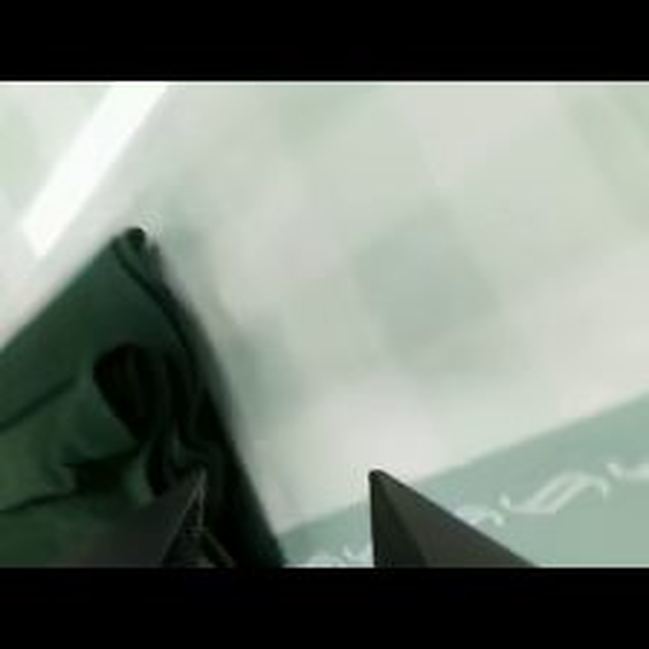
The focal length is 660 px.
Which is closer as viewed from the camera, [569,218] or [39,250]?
[569,218]

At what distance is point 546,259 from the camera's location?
19.9 centimetres

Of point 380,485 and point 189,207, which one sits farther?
point 189,207

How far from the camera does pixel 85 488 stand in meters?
0.366

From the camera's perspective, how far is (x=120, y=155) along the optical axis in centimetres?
29.9

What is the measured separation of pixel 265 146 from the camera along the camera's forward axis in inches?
9.85

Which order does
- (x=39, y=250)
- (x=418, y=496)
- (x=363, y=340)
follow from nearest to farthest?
(x=418, y=496)
(x=363, y=340)
(x=39, y=250)

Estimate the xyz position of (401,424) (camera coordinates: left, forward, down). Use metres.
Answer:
(-0.043, 0.241, 0.023)

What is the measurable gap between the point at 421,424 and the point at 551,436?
0.144 feet

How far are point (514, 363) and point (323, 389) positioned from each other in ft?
0.246

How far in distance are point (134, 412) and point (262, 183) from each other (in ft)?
0.437

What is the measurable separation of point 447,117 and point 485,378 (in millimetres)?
84

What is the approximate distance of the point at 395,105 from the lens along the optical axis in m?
0.216

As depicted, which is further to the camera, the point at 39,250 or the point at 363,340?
the point at 39,250

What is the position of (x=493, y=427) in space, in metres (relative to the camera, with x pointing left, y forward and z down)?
(-0.070, 0.220, 0.022)

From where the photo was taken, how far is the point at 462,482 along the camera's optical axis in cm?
23.1

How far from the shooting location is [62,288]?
13.70 inches

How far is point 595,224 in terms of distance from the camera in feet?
0.619

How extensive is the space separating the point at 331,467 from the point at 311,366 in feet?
0.137

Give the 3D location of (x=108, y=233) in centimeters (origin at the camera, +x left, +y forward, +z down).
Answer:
(8.3, 31.8, -6.1)

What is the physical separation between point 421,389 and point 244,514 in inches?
4.48

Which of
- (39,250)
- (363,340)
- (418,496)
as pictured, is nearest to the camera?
(418,496)

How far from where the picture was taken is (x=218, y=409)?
297mm
